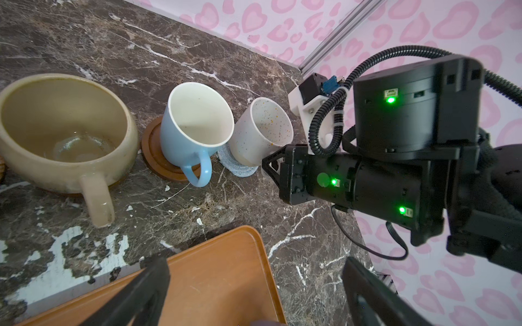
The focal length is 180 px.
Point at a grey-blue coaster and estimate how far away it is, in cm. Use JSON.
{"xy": [231, 165], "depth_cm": 35.0}
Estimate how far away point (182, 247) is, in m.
0.262
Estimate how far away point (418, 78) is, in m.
0.115
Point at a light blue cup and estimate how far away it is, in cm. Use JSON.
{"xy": [181, 141], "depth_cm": 21.0}
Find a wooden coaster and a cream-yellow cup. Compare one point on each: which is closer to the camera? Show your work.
Wooden coaster: pixel (152, 152), depth ≈ 27.3 cm
Cream-yellow cup: pixel (56, 113), depth ≈ 18.5 cm
Comparison: 18.5 < 27.3
Answer: cream-yellow cup
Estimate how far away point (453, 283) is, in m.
0.463
